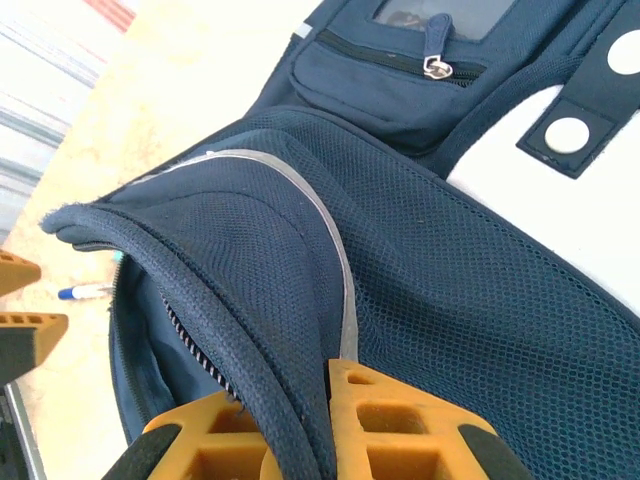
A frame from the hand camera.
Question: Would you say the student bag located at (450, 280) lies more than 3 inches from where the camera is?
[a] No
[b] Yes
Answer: [b]

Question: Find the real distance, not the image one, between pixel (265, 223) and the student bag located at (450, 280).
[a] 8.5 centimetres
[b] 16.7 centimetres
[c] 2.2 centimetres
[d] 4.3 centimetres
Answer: [a]

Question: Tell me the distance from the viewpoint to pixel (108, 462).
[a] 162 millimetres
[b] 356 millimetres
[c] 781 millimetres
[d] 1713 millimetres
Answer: [b]

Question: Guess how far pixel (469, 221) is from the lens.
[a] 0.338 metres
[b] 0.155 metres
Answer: [b]

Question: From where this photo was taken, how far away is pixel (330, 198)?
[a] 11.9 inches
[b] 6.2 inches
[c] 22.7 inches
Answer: [b]

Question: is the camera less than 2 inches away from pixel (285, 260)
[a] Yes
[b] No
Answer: [b]

